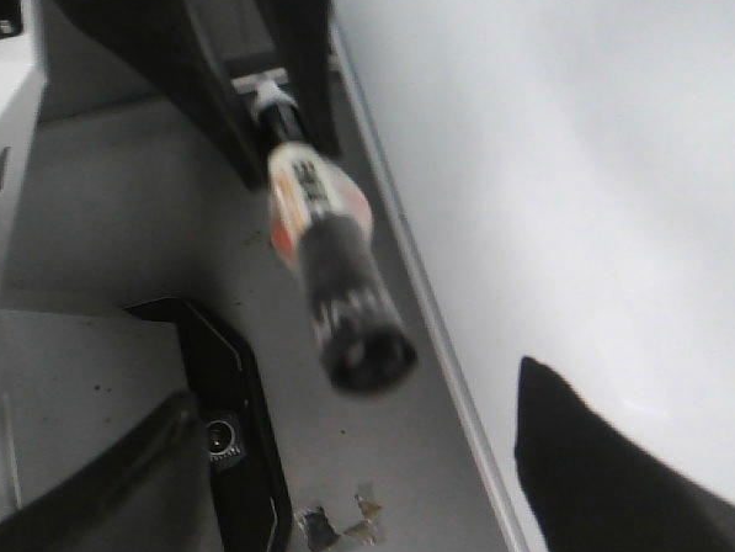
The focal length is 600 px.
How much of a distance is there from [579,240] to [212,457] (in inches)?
27.73

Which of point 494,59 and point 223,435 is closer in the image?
point 494,59

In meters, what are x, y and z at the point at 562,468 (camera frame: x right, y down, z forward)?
(0.031, 0.030, 0.098)

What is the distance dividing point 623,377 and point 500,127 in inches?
6.81

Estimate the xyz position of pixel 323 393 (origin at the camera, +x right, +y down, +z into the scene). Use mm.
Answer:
(-82, 217, 1121)

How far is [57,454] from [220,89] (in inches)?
21.89

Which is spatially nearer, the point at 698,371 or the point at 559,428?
the point at 559,428

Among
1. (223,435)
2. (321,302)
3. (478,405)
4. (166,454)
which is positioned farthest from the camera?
(223,435)

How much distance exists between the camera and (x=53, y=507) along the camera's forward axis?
0.245ft

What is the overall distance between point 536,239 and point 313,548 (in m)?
0.828

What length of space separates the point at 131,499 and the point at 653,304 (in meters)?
0.311

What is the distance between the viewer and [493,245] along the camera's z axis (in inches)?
16.29

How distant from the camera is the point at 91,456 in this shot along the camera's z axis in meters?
0.640

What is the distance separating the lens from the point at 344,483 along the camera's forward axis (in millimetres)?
1073

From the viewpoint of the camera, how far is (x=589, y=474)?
8.8 cm

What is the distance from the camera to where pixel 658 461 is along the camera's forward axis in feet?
0.273

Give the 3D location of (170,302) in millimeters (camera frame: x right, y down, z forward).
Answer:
(-331, 44, 1016)

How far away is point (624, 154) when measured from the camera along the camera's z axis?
1.105ft

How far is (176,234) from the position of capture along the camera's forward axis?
1.188 m

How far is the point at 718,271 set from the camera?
11.97 inches

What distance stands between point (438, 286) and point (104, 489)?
1.277ft

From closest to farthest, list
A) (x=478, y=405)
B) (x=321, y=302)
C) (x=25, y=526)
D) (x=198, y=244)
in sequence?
(x=25, y=526) < (x=321, y=302) < (x=478, y=405) < (x=198, y=244)

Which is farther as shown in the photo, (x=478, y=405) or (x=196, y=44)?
(x=478, y=405)
